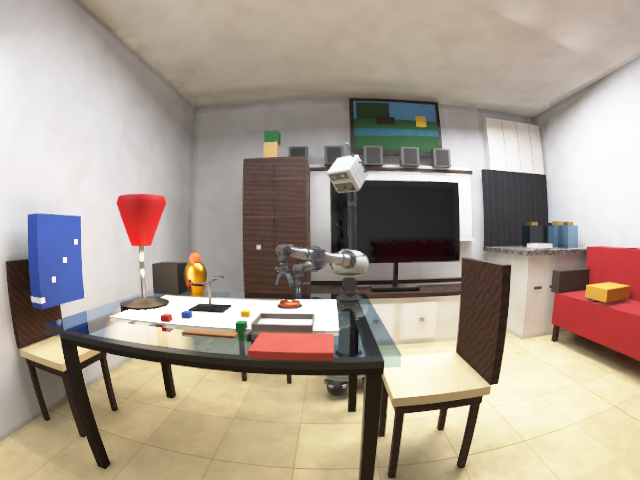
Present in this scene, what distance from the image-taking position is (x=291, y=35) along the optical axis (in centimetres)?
225.7

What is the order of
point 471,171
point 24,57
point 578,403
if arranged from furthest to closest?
point 471,171
point 578,403
point 24,57

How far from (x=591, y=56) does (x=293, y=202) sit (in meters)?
3.400

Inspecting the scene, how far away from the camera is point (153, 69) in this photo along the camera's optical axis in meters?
2.529

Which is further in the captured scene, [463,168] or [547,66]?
[463,168]

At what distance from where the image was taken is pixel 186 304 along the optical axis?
1414 millimetres

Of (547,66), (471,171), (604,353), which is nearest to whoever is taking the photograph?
(604,353)

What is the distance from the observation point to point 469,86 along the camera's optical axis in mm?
3018

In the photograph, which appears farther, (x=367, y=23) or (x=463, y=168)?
(x=463, y=168)

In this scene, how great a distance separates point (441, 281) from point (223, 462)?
10.062 feet

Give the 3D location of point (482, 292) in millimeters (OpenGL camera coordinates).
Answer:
(700, -226, -1201)

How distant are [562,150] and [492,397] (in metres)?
3.251

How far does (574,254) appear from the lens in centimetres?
257.5

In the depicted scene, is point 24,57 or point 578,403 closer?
point 24,57

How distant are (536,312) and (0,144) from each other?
447.4 cm

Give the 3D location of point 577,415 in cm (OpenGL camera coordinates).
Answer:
(154.9, -105.6, -119.6)

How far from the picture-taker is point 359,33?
2.225 m

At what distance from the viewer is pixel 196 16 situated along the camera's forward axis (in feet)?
6.052

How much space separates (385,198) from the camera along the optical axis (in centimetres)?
299.9

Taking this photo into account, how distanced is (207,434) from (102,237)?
166.3 centimetres

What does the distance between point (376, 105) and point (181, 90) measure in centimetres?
235.7

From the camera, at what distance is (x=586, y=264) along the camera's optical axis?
7.948ft

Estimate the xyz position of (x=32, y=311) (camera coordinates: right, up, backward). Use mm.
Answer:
(-1689, -420, -1235)
